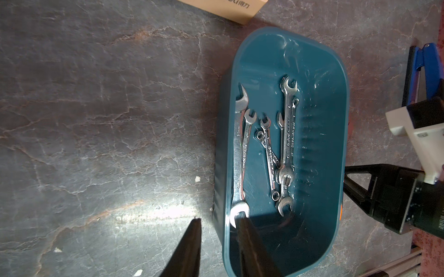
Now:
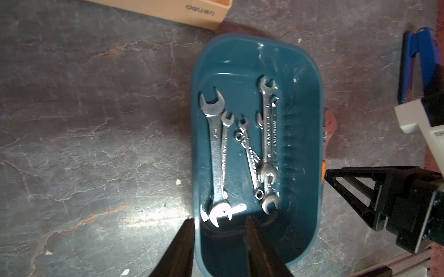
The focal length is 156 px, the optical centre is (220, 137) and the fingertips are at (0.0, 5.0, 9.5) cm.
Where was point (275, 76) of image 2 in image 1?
[297, 77]
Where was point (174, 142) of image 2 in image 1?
[196, 137]
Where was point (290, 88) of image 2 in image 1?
[310, 91]
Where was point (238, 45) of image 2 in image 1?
[270, 42]
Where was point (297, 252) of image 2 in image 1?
[314, 256]
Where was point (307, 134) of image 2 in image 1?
[326, 137]
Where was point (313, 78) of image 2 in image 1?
[339, 80]
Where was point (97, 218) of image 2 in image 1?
[113, 213]
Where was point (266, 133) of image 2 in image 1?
[287, 134]
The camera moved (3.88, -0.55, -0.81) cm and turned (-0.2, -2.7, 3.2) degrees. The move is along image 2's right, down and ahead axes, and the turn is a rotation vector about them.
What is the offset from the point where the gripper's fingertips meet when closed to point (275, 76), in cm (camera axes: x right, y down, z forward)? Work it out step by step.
Match in image 1: (297, 77)
Lens distortion: small
Without the rotation = (297, 77) rotated by (0.2, 2.7, -3.2) degrees = (303, 70)
Shift in x = 303 - 275 = 28 px
Pixels from centre = 303 - 220 = 83 px
Depth = (focal length * move right - pixels from centre * move ahead) / shift = (156 * 3.88 - 83 * (-0.81)) / 28 = (605.28 - (-67.23)) / 28 = 672.51 / 28 = 24.0 cm
Right of the camera ≈ 8.5 cm
Down from the camera ≈ -8.8 cm
From the fingertips = (right, down, depth) - fingertips = (8.5, -8.8, 24.0) - (0.0, 5.0, 9.5) = (8.5, -13.8, 14.5) cm
Between the fingers? no
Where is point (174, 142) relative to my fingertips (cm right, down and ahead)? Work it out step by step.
Match in image 1: (196, 137)
Lens distortion: small
Without the rotation = (196, 137) rotated by (0.2, 2.7, -3.2) degrees = (203, 138)
Shift in x = 203 - 174 = 29 px
Pixels from centre = 203 - 220 = -17 px
Depth = (focal length * move right - pixels from centre * move ahead) / shift = (156 * 3.88 - (-17) * (-0.81)) / 29 = (605.28 - 13.77) / 29 = 591.51 / 29 = 20.4 cm
Right of the camera = (x - centre x) * depth / focal length = (174 - 220) * 20.4 / 156 = -6.0 cm
Down from the camera = (y - centre y) * depth / focal length = (142 - 137) * 20.4 / 156 = 0.7 cm
From the fingertips = (right, down, depth) - fingertips = (-6.0, 0.7, 20.4) - (0.0, 5.0, 9.5) = (-6.0, -4.3, 10.9) cm
Between the fingers? no
